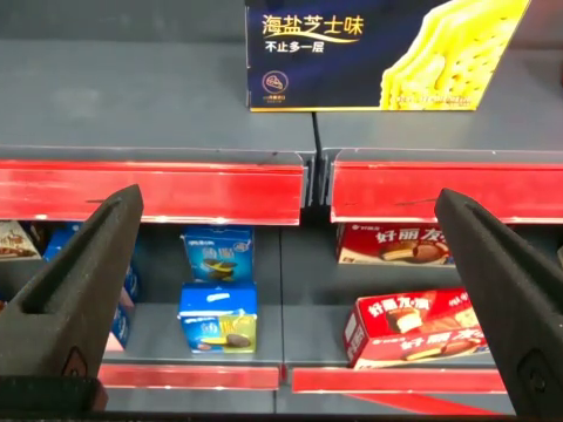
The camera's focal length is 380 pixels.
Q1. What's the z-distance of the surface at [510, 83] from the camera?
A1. 0.300 meters

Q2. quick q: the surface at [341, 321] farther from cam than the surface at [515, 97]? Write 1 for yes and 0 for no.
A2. 1

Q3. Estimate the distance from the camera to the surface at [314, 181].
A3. 0.256 meters

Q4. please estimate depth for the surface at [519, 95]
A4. 0.290 meters

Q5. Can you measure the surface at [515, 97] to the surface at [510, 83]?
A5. 0.020 meters

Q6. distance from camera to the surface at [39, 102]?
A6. 0.273 meters

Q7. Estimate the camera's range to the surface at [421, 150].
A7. 0.246 meters

